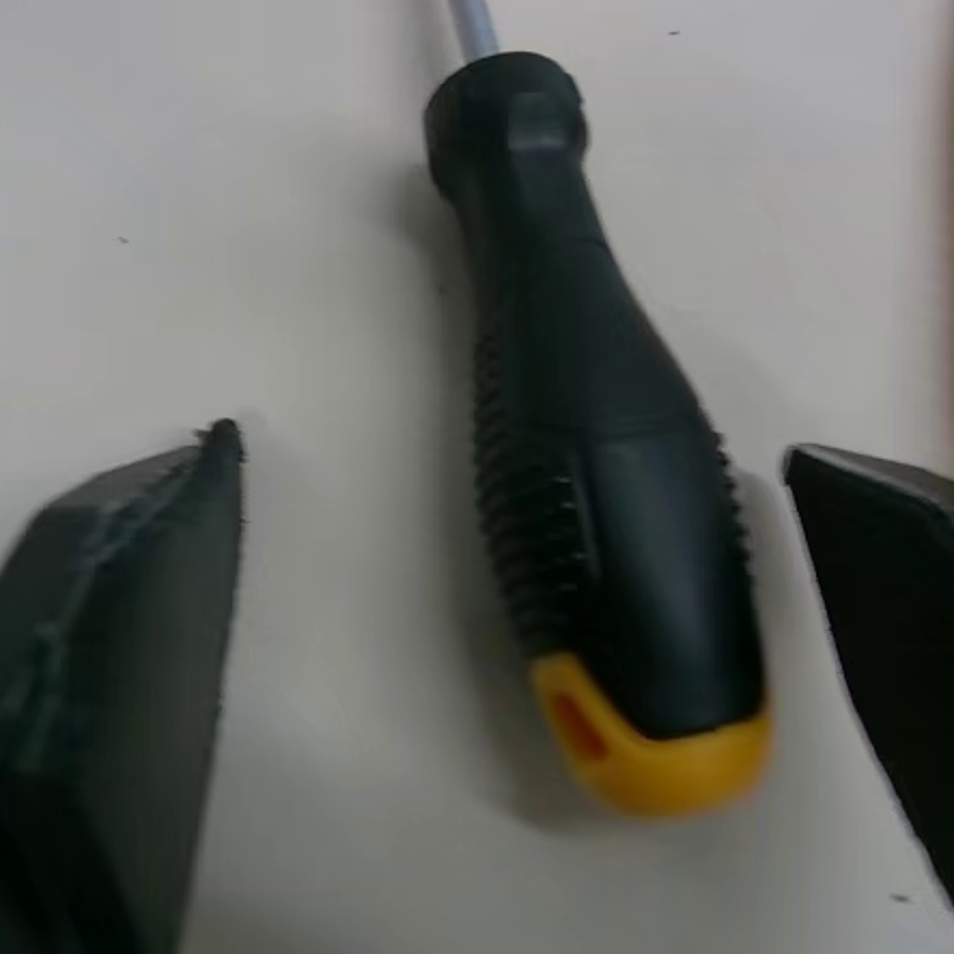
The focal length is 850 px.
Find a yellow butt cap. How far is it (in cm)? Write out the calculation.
Location: (685, 774)
Endpoints: (550, 719), (756, 777)
Apparent size = sqrt((756 - 550)**2 + (777 - 719)**2) = 214 px
Physical size ~ 1.9 cm
Depth = focal length * physical size / apparent size = 850 * 1.9 / 214 = 7.5 cm
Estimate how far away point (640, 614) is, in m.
0.08
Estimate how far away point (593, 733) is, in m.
0.08
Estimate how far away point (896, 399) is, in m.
0.11
